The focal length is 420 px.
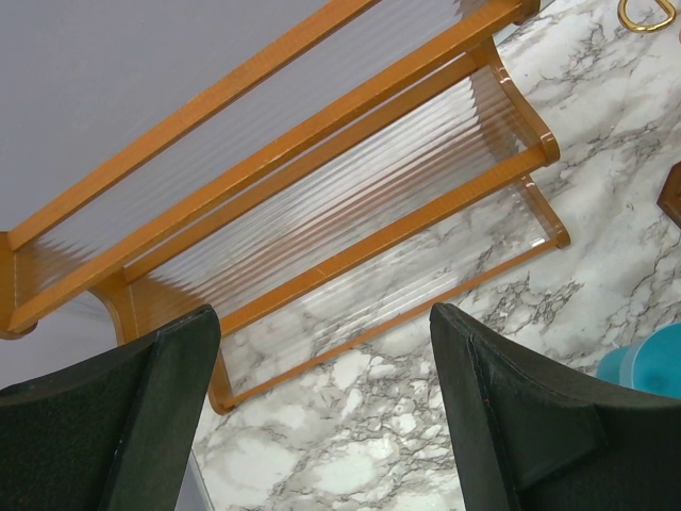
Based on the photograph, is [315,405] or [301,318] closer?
[315,405]

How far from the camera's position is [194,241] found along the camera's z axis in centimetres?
50.3

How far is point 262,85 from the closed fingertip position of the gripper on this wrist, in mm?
265

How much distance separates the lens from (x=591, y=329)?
449 millimetres

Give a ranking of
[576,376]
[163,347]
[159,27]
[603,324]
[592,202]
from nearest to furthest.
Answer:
[576,376] → [163,347] → [159,27] → [603,324] → [592,202]

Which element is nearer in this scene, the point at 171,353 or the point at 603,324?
the point at 171,353

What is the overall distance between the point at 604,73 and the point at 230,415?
67.0 cm

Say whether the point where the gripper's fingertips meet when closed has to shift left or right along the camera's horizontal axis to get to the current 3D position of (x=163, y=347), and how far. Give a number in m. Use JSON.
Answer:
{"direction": "left", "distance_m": 0.038}

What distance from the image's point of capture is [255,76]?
0.332 m

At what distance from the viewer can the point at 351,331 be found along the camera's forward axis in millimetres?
553

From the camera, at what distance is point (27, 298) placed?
37.7 cm

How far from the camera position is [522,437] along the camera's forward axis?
0.251 feet

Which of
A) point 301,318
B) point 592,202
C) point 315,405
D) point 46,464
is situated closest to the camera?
point 46,464

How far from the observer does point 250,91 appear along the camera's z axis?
34.8 centimetres

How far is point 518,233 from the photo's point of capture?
0.506m

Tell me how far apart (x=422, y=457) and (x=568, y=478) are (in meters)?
0.461

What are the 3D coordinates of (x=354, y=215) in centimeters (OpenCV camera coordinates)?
(1.5, -6.5, 59.5)

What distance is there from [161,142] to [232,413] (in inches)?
15.45

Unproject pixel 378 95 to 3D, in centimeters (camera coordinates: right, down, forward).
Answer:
(2.3, -11.3, 28.4)

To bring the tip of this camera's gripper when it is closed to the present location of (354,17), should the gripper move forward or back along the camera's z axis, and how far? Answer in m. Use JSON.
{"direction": "forward", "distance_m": 0.168}

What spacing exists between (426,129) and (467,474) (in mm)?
526

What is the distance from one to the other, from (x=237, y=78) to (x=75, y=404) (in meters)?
0.321

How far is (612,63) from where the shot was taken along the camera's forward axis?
0.518 metres

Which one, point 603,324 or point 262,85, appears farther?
point 603,324

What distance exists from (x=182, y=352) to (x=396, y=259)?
457mm

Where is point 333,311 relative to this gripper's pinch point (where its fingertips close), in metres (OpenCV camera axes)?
(-0.008, 0.050, 0.421)

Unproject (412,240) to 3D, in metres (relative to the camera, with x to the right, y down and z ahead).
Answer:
(0.090, -0.028, 0.556)
